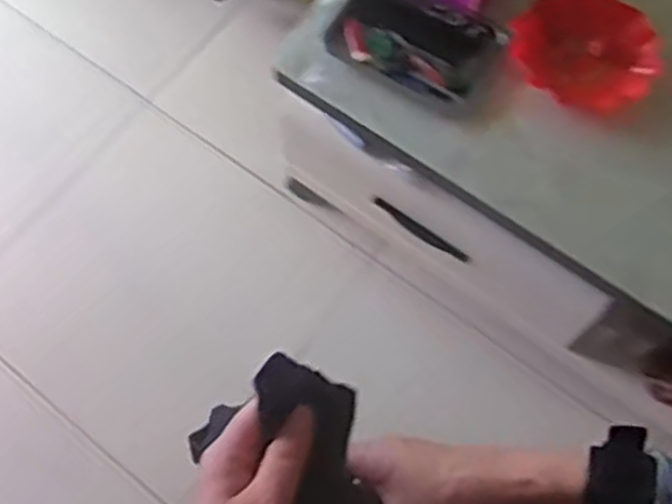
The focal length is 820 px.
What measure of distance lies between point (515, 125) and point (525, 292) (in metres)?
0.304

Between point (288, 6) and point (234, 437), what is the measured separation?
1.589m

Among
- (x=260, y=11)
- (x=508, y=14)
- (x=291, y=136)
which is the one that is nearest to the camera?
(x=508, y=14)

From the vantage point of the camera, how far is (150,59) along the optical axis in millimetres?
2549

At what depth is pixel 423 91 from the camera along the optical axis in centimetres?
127.9

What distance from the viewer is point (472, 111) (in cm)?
128.1

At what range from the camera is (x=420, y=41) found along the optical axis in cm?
130.4

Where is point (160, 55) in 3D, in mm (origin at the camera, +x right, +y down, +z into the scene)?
(-563, -630, 2567)

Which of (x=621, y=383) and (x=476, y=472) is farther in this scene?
(x=621, y=383)

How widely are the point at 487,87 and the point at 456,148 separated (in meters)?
0.119

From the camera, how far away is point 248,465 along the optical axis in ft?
1.427

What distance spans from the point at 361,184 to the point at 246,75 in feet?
2.177

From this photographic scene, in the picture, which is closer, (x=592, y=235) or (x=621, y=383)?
(x=592, y=235)

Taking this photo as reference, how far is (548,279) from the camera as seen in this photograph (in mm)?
1358

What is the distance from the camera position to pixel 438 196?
4.422 ft

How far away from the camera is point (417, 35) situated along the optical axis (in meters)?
1.304

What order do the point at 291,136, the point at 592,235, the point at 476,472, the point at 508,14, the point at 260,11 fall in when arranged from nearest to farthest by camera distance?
the point at 476,472
the point at 592,235
the point at 508,14
the point at 291,136
the point at 260,11

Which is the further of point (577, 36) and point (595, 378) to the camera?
point (595, 378)

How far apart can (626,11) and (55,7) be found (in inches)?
72.61

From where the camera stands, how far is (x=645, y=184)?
4.062 ft

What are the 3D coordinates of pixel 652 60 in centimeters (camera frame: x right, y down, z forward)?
(48.2, -29.4, 129.2)

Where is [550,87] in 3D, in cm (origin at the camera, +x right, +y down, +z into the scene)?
(33.4, -25.8, 130.7)

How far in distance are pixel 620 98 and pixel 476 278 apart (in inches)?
15.23
